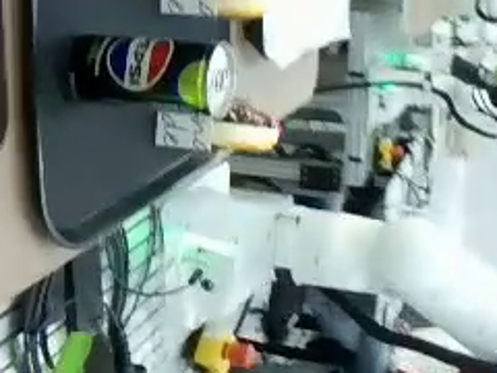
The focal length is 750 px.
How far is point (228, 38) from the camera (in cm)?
81.4
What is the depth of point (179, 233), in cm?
108.3
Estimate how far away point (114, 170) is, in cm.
60.8
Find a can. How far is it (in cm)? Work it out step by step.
Position in the image: (112, 67)
Opposite edges: (69, 66), (234, 81)
Span in pixels = √((234 - 69)² + (81 - 66)²) = 166 px
Actual span ≈ 11.9 cm
Distance = focal length · actual span / span in pixels = 750 · 11.9 / 166 = 53.8 cm
